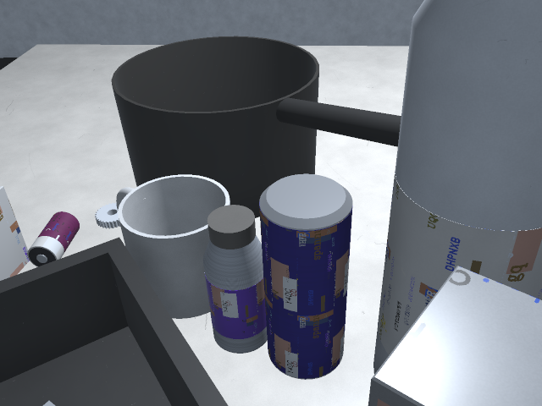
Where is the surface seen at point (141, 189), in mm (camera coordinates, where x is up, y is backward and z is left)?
(10, -421, 101)

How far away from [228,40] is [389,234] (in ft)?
1.264

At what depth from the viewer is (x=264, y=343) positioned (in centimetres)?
38.7

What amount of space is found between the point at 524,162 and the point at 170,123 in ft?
0.998

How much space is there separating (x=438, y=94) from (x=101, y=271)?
0.251 m

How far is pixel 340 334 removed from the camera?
34.8 cm

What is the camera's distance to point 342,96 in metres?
0.736

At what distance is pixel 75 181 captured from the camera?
0.580 meters

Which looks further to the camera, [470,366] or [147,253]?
[147,253]

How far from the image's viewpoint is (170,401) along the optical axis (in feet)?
1.119

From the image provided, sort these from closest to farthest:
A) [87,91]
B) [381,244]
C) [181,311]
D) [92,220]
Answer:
1. [181,311]
2. [381,244]
3. [92,220]
4. [87,91]

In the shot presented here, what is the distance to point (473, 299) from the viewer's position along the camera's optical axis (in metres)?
0.197

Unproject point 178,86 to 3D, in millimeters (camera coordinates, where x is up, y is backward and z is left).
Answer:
(133, -615, 106)

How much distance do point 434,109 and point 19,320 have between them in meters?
0.287

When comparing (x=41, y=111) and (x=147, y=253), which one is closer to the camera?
(x=147, y=253)

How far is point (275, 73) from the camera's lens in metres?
0.605

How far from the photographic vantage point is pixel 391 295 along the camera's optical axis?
0.996ft

